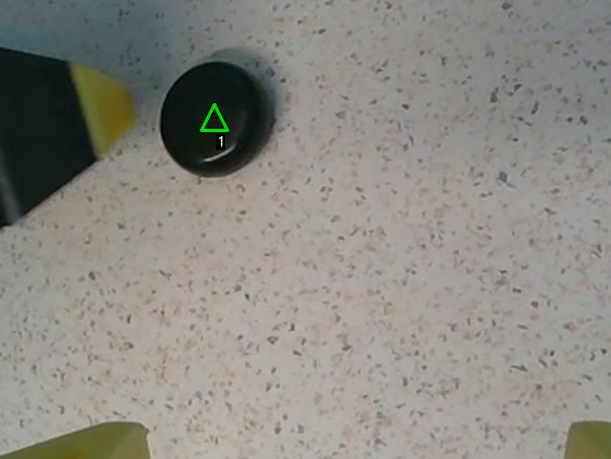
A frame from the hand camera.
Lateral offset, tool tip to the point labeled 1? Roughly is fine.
left 6 cm
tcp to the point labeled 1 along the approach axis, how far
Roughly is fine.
around 21 cm
